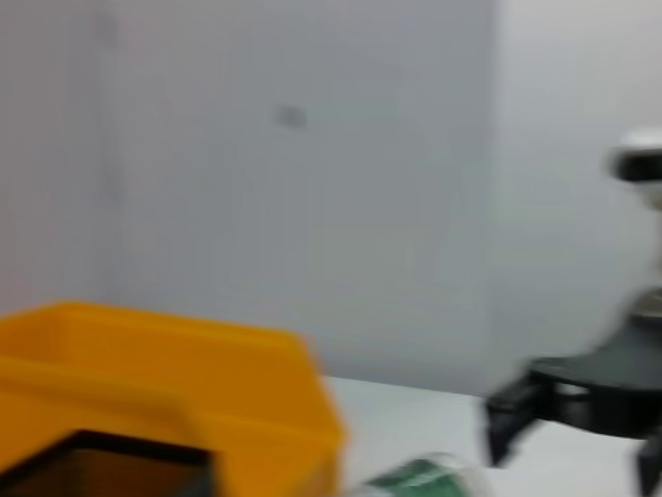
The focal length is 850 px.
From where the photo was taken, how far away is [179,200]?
2.693 feet

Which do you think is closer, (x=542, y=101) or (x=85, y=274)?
(x=542, y=101)

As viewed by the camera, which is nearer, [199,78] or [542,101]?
[542,101]

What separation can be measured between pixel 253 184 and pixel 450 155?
18.7 centimetres

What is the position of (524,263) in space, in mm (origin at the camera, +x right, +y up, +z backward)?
(162, -12, -724)

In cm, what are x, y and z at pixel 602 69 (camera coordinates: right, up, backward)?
(21.3, 14.1, -68.4)

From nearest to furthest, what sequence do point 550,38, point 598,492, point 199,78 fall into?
1. point 598,492
2. point 550,38
3. point 199,78

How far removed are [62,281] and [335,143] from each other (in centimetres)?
27.8

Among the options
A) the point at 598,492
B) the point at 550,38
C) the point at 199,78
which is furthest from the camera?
the point at 199,78

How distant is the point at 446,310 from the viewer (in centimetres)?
74.1

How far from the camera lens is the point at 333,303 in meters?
0.778

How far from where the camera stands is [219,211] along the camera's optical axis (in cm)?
80.8

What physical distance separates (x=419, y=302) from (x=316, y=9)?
0.888ft

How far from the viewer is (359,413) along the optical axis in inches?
25.52

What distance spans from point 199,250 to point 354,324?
17.1cm

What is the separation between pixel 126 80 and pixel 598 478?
54.6 cm

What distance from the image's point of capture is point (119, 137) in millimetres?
830

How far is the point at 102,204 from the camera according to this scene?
0.827 metres

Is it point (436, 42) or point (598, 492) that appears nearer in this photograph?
point (598, 492)

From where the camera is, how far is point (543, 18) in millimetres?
695

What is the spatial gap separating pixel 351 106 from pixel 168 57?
188 mm

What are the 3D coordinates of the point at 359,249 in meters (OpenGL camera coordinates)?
(0.026, -0.001, -0.761)

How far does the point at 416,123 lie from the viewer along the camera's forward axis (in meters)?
0.725
